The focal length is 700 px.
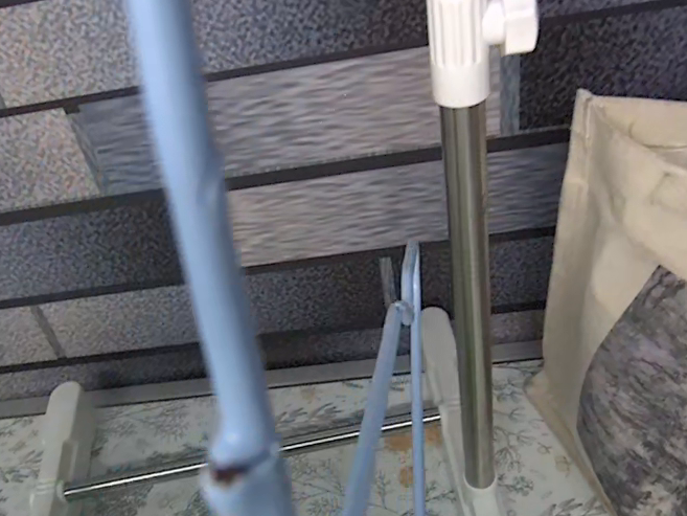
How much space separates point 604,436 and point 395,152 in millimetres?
269

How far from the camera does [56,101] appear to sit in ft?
1.860

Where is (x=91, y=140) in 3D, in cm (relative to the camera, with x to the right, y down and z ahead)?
(-21.4, -9.1, 58.9)

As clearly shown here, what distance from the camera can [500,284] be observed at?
2.277 feet

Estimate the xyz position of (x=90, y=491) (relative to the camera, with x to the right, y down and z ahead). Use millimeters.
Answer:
(-226, 195, 612)

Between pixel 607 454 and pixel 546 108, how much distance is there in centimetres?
26.0

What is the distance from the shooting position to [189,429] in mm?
684

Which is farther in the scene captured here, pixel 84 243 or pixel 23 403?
pixel 23 403

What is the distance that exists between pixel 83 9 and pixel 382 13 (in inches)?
8.81

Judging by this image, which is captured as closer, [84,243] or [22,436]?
[84,243]

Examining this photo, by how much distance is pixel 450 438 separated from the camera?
0.594 metres

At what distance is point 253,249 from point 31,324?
25.6cm

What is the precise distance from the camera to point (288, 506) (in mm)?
68

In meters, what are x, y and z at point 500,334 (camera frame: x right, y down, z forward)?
(0.158, 0.074, 0.718)

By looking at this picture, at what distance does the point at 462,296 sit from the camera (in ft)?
1.382

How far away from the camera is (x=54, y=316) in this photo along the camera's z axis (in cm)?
71.0

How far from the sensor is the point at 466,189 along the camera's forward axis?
0.374 metres

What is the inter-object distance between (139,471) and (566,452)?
37.3 cm

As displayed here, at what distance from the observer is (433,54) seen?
0.334m

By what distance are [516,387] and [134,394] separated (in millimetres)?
392
